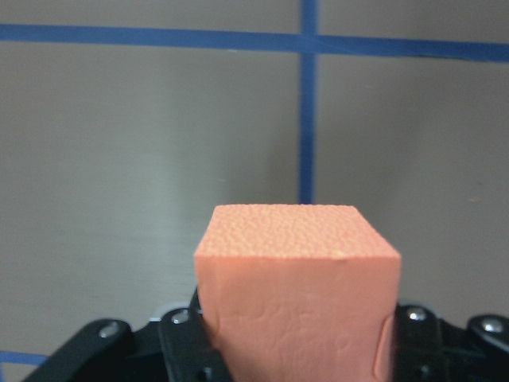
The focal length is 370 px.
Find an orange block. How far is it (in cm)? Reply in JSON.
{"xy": [299, 280], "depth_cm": 10.2}
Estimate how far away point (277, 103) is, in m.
0.222
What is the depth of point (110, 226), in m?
0.251
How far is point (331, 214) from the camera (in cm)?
13.3
